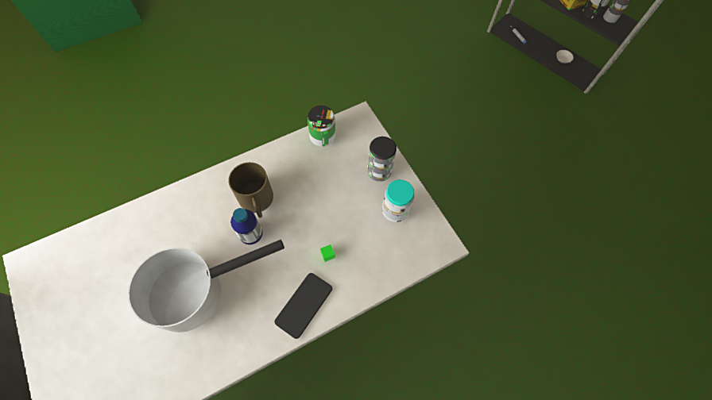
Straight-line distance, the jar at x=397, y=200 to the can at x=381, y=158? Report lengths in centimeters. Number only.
11.2

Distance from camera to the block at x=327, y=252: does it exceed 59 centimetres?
yes

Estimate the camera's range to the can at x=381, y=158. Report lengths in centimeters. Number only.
100.0

